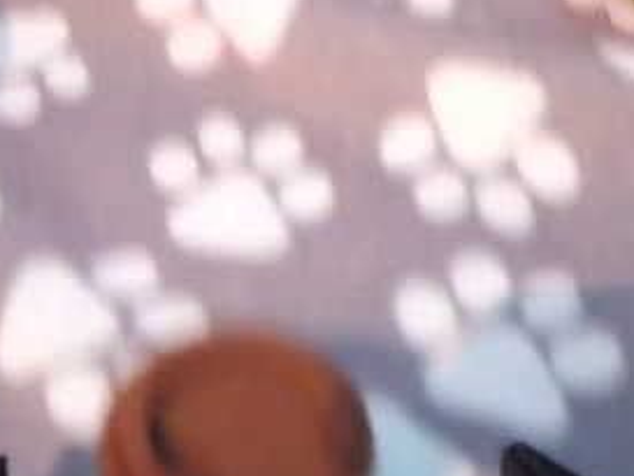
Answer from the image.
Query: Which is at a greater distance from the camera, the paw-print table cloth at pixel column 226, row 8 or the small brown coffee capsule at pixel column 235, row 467?
Result: My answer is the paw-print table cloth.
Query: how far past pixel column 98, row 282 is pixel column 479, row 66, depth-wise
Result: Estimated 2.9 cm.
Query: depth check: pixel column 530, row 388 vs pixel column 340, row 386, which is farther
Result: The more distant is pixel column 530, row 388.
Query: What depth would a depth sensor at the camera report for pixel column 361, row 437?
Result: About 11.4 cm.
